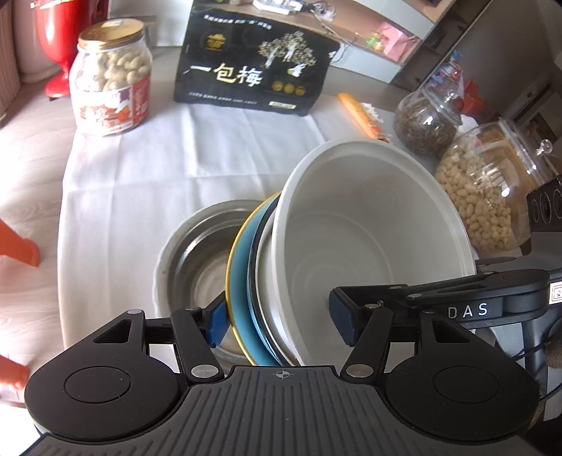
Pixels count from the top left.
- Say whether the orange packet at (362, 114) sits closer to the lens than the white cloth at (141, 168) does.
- no
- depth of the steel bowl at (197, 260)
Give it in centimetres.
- roughly 23.4 centimeters
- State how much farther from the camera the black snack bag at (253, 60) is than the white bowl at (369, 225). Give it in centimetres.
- roughly 15.6 centimeters
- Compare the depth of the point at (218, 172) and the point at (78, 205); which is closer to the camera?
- the point at (78, 205)
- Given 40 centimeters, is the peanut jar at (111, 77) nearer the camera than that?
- yes
